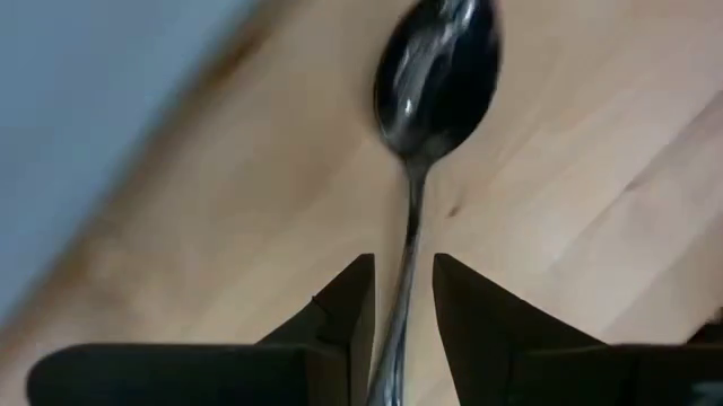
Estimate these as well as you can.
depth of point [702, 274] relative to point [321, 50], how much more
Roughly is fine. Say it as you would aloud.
Sixty-eight millimetres
